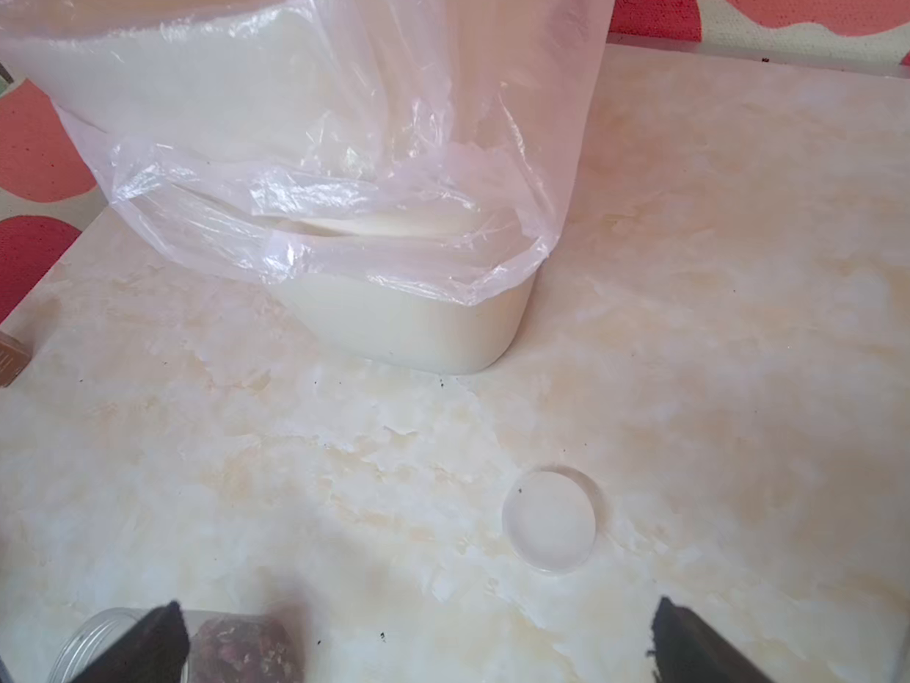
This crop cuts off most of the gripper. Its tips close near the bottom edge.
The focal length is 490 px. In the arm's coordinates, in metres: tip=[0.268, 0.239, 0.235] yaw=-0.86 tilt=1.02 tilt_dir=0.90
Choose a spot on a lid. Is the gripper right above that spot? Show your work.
Lid: at (552, 521)
Spot straight below the gripper: (532, 659)
Offset right in the picture: about 0.020 m
Offset up in the picture: about 0.070 m
Picture right, in the arm's axes = (cos(yaw), sin(yaw)) = (cos(-0.86), sin(-0.86)) = (0.652, -0.758)
Picture up, in the arm's axes = (-sin(yaw), cos(yaw)) = (0.758, 0.652)
Move = offset right * picture right + offset up * picture up = 0.020 * (0.652, -0.758) + 0.070 * (0.758, 0.652) = (0.066, 0.030) m
Target = tip + move = (0.268, 0.239) + (0.066, 0.030) = (0.334, 0.269) m
Distance to move = sqrt(0.066^2 + 0.030^2) = 0.072 m
Lined up (within 0.02 m)? 0.072 >= 0.02, so no
